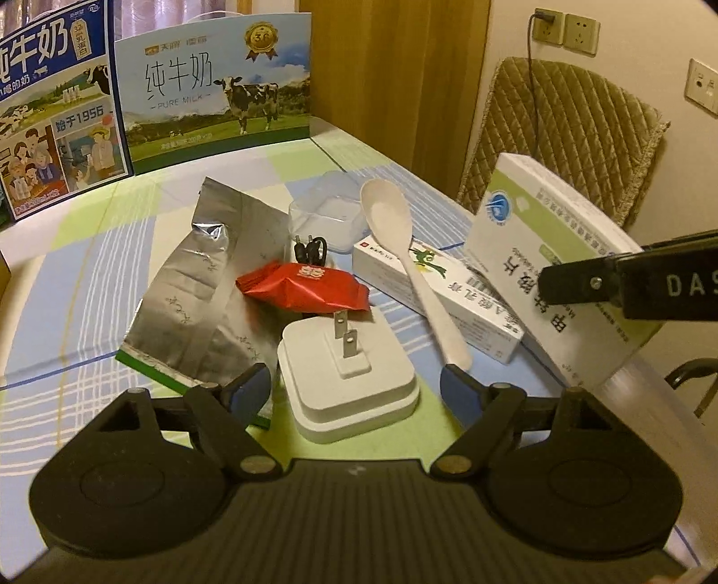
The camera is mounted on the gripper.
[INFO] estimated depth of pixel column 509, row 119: 63.6 cm.
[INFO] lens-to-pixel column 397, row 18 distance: 52.8 cm.
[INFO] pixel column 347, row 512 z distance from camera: 4.7 cm.
